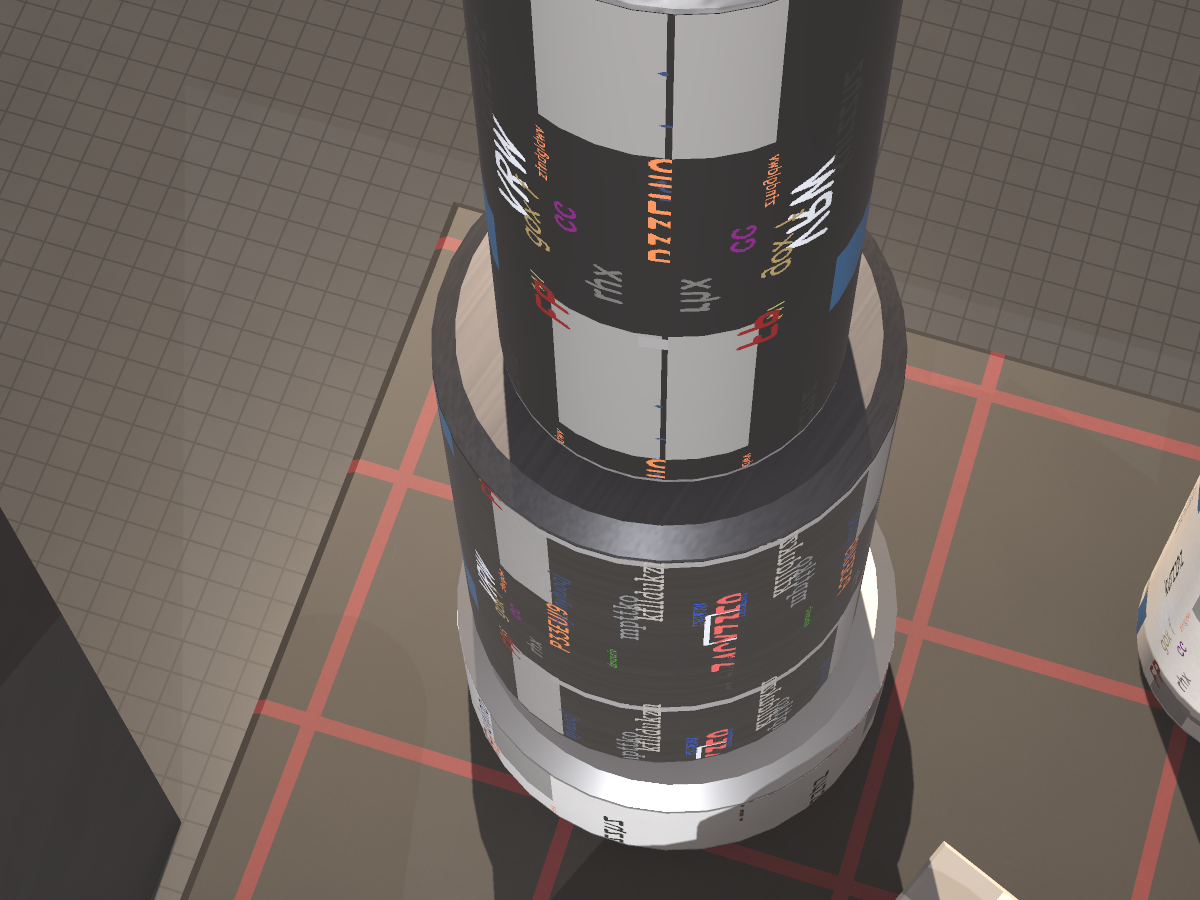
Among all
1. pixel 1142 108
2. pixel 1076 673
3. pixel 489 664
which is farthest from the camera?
pixel 1142 108

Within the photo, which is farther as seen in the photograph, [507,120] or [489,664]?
[489,664]

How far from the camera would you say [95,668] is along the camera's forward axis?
1.324m

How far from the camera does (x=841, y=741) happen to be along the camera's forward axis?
0.498 meters

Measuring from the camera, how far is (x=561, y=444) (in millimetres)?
395

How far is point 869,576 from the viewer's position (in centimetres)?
50.8

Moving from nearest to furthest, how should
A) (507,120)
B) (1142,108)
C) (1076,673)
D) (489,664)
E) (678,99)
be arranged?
(678,99)
(507,120)
(489,664)
(1076,673)
(1142,108)

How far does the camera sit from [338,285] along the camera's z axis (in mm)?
1409

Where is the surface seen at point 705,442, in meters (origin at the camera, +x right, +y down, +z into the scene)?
(0.015, -0.001, 0.380)

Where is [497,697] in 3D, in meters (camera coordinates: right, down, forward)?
(-0.019, 0.047, 0.501)

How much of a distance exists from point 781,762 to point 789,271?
0.175 metres

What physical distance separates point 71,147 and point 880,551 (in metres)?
1.012

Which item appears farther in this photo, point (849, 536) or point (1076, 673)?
point (1076, 673)

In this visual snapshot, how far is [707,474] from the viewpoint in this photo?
1.282 ft

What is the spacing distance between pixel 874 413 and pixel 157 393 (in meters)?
1.020

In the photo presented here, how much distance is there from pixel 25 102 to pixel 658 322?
117.3cm

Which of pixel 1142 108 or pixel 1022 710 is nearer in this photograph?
pixel 1022 710

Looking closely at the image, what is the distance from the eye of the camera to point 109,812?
116.4 centimetres

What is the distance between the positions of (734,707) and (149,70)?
106.7 cm

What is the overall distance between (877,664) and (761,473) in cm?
11.6

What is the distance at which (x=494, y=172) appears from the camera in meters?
0.337

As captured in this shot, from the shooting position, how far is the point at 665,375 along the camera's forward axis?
35.9cm

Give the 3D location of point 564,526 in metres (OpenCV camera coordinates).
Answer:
(-0.005, 0.011, 0.397)
